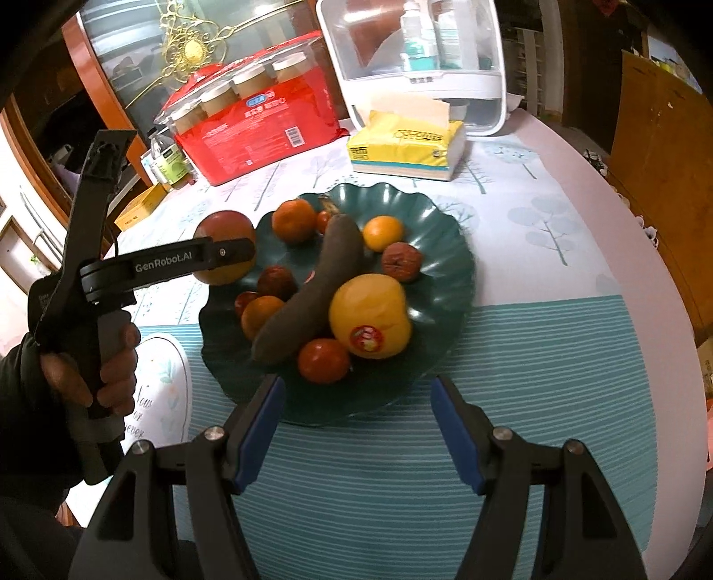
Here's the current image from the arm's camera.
Question: Can you tell how far point (x=288, y=152) is from the camera, in cm? No need to be exact. Leave out the unit.
Answer: 43

Question: Find the distance between point (x=425, y=506) and the camera. In cm, please. No need to be exact. Leave out the unit.
Answer: 13

Question: What's the range from the camera to point (x=198, y=266), in cm? No need to be exact. Leave out the unit.
Answer: 13

Question: How far does the camera sit from point (x=209, y=335), in cm? No need to be exact. Leave out the unit.
Answer: 21

Question: Can you estimate how far point (x=209, y=335) is from point (x=288, y=152), in cm? No need to be exact. Leave out the unit.
Answer: 37

Question: What's the depth of point (x=481, y=443) in this frame, in cm? No need to be exact. Leave out the unit.
Answer: 7

